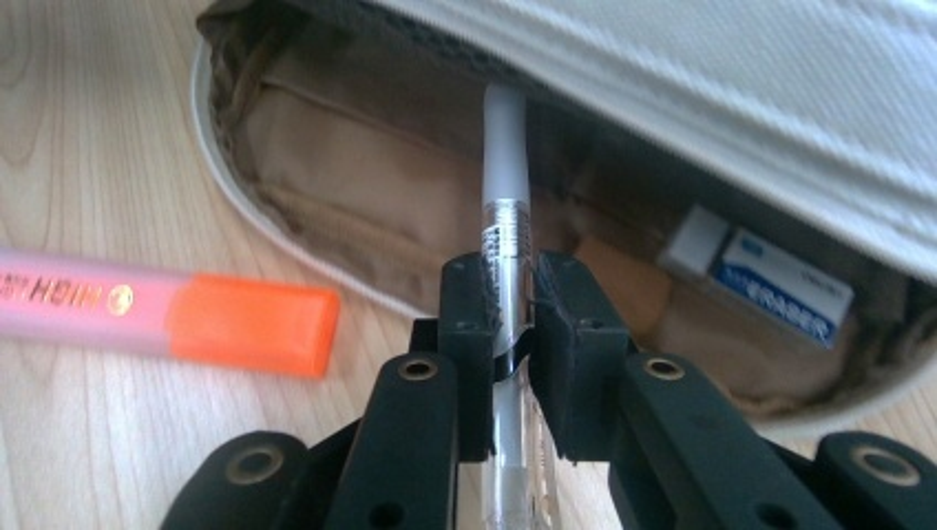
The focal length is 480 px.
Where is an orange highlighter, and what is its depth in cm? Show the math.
Position in the image: (239, 323)
Edge pixels: (160, 353), (170, 272)
Size in the image = √((170 - 160)² + (353 - 272)²) = 82 px
Physical size ≈ 2.2 cm
Distance = focal length · physical size / size in the image = 480 · 2.2 / 82 = 12.9 cm
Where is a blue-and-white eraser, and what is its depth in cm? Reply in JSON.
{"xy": [792, 290], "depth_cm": 11.9}
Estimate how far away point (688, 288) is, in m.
0.13
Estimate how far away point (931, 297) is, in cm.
11.8
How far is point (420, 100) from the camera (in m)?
0.15
